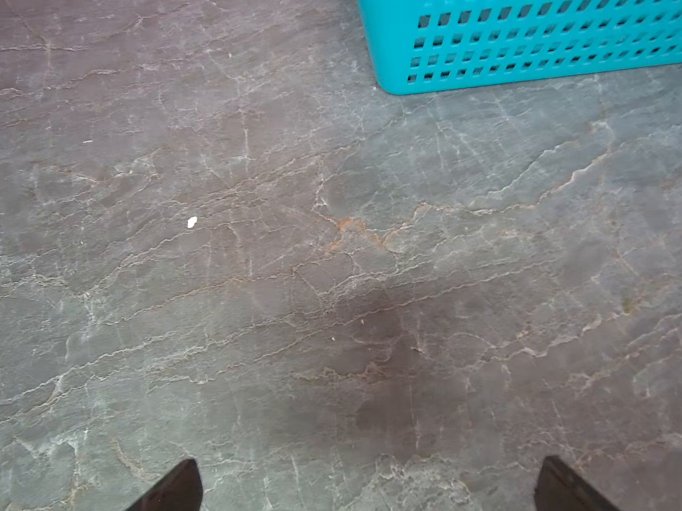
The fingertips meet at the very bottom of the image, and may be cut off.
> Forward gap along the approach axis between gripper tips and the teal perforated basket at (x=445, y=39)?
166mm
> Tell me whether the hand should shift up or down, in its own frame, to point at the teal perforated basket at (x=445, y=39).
up
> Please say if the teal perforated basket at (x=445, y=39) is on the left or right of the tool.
right
